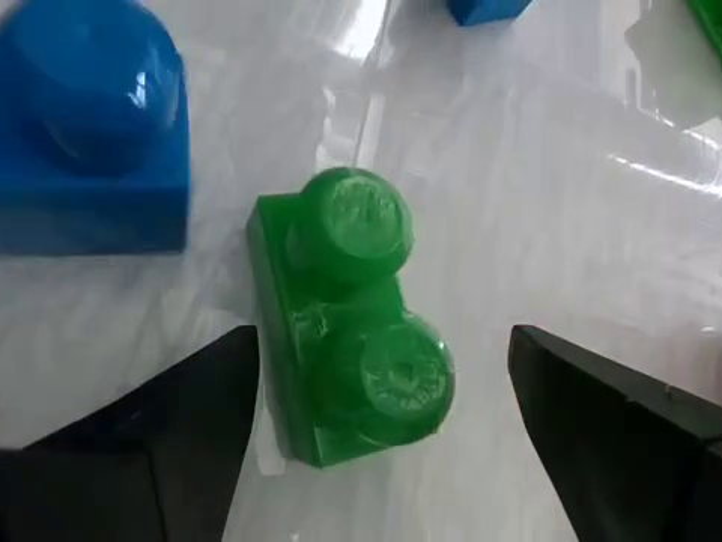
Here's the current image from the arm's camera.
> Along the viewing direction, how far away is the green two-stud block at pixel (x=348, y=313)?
The photo places the green two-stud block at pixel (x=348, y=313) at a depth of 104 mm.
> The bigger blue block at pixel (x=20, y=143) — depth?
Looking through the camera, the bigger blue block at pixel (x=20, y=143) is about 79 mm away.
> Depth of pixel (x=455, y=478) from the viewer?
The distance between the lens and pixel (x=455, y=478) is 132 mm.
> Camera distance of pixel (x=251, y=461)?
Seen from the camera, pixel (x=251, y=461) lies at a depth of 115 mm.
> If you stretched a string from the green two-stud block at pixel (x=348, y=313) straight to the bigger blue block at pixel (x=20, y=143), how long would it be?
Going straight from the green two-stud block at pixel (x=348, y=313) to the bigger blue block at pixel (x=20, y=143) covers 68 mm.
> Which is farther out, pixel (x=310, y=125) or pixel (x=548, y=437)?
Comparing pixel (x=548, y=437) and pixel (x=310, y=125), the more distant object is pixel (x=310, y=125).
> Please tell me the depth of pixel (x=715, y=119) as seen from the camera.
The depth of pixel (x=715, y=119) is 221 mm.
